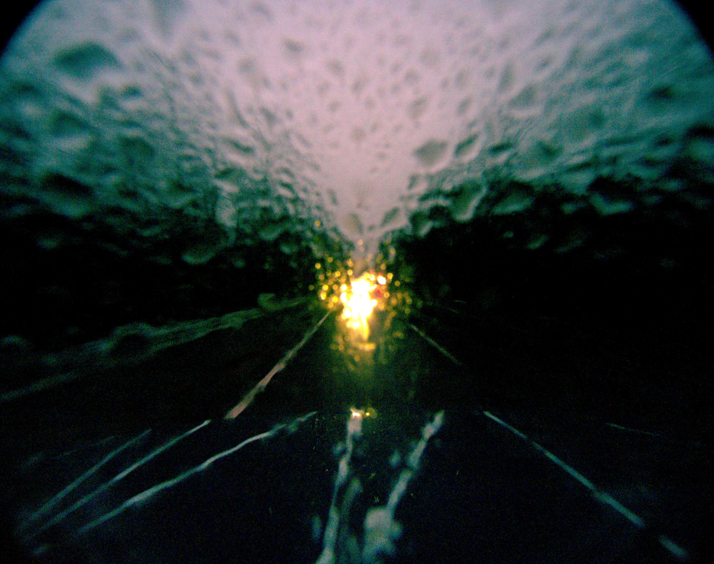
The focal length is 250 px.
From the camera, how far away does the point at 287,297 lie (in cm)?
2970

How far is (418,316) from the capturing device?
38.7 ft

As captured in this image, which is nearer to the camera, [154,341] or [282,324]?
[154,341]

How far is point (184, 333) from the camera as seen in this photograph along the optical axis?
948cm

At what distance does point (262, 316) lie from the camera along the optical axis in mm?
14609

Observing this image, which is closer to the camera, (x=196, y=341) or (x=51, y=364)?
(x=51, y=364)

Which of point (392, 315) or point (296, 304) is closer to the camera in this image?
point (392, 315)

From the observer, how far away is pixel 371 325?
9.64m

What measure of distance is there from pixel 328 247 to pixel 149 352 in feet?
172

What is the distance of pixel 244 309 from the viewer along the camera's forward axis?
59.3 ft

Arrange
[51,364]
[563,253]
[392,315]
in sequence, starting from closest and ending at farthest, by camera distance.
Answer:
[51,364]
[392,315]
[563,253]

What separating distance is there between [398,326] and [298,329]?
3.82 m

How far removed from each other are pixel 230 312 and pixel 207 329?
6.28 m

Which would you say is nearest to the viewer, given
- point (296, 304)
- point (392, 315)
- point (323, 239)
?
point (392, 315)

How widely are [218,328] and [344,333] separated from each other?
19.7ft

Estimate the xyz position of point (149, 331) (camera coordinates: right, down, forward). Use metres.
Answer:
(-8.19, 1.85, 9.82)

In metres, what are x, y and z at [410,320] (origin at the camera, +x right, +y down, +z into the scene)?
(2.27, 1.52, 10.87)

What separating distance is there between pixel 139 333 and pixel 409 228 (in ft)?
192

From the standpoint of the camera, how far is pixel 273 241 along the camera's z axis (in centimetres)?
3243

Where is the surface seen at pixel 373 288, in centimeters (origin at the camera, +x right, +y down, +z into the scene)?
(333, 82, 5372)

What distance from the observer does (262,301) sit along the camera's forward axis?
71.6ft

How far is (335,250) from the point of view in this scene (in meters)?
59.6

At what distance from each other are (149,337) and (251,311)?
820cm
